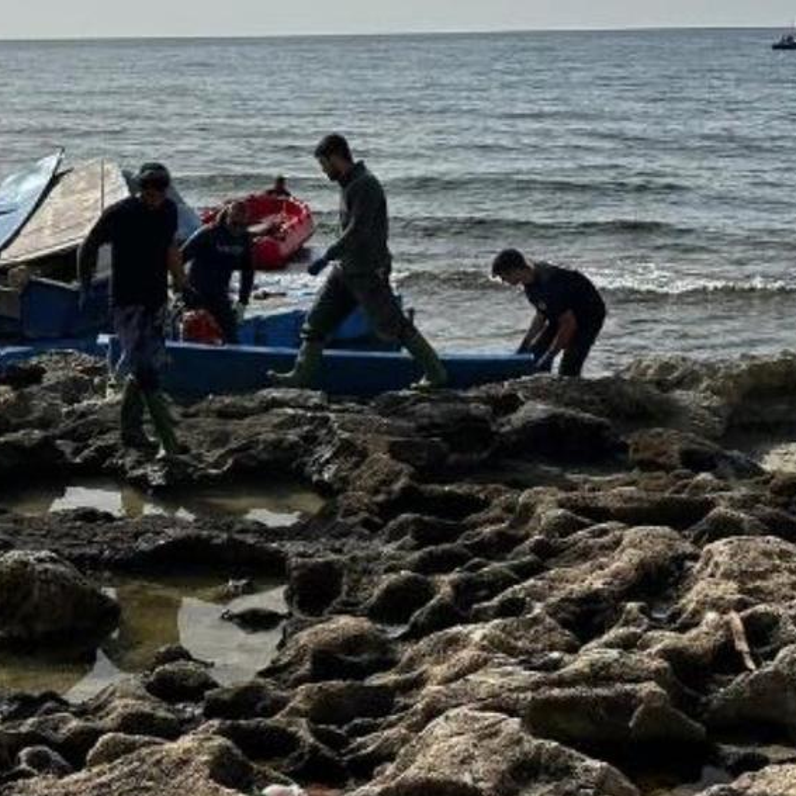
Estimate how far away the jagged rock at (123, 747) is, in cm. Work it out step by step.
Opposite edges: (85, 768), (166, 739)
Actual size ≈ 33.0 cm
Apparent size = sqrt((166 - 85)^2 + (768 - 739)^2) = 86 px
Focal length ≈ 1800 px
Depth = focal length * actual size / apparent size = 1800 * 33.0 / 86 = 690.7 cm
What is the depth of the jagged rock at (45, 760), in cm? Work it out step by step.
Opposite edges: (17, 766), (72, 767)
Actual size ≈ 21.8 cm
Apparent size = sqrt((72 - 17)^2 + (767 - 766)^2) = 55 px
Depth = focal length * actual size / apparent size = 1800 * 21.8 / 55 = 713.5 cm
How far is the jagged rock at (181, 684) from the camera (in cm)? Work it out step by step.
Opposite edges: (144, 687), (218, 682)
Actual size ≈ 33.3 cm
Apparent size = sqrt((218 - 144)^2 + (687 - 682)^2) = 74 px
Depth = focal length * actual size / apparent size = 1800 * 33.3 / 74 = 810.0 cm
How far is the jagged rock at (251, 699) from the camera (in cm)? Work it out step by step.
Opposite edges: (202, 704), (289, 696)
Actual size ≈ 37.4 cm
Apparent size = sqrt((289 - 202)^2 + (704 - 696)^2) = 87 px
Depth = focal length * actual size / apparent size = 1800 * 37.4 / 87 = 773.8 cm
